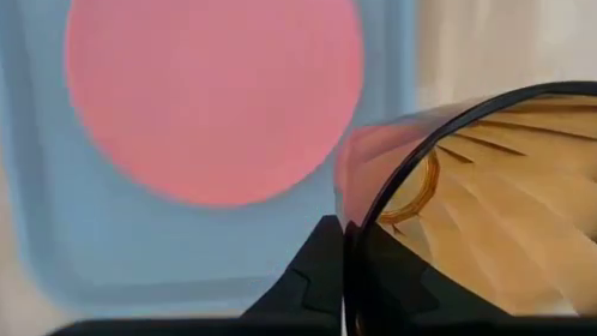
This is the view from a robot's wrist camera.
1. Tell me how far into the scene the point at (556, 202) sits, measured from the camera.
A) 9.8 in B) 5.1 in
B)
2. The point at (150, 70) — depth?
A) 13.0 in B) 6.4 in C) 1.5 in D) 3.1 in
A)
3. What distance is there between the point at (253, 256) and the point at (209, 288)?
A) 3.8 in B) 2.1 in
B)
